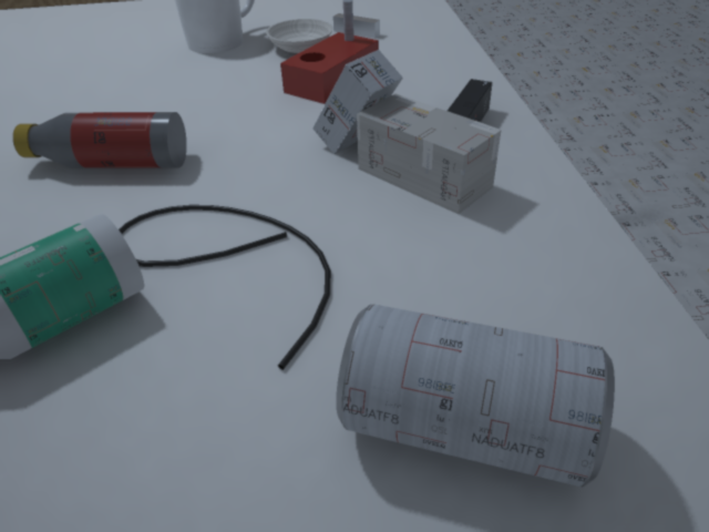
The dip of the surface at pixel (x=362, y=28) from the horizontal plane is 90°.
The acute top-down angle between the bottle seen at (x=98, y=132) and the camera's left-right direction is 3°.
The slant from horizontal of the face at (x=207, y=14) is 88°.
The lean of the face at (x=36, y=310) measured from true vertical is 17°.
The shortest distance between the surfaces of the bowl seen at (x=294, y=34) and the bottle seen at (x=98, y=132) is 9.0in.
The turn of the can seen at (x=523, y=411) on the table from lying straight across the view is 17°.
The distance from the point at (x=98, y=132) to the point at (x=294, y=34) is 13.8in.
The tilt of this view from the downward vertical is 50°.
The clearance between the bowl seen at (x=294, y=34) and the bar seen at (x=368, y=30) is 1.0in.
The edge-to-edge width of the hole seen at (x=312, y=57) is 1.1in.
